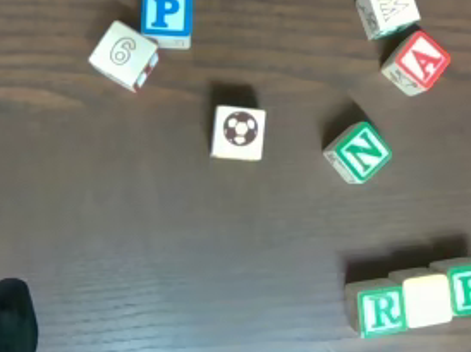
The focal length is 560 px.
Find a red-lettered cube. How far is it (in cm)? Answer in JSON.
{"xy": [420, 60], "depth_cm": 36.7}
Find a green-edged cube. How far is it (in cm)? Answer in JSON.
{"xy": [470, 272], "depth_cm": 35.6}
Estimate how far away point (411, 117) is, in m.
0.394
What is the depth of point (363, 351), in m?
0.368
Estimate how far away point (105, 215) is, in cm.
34.8
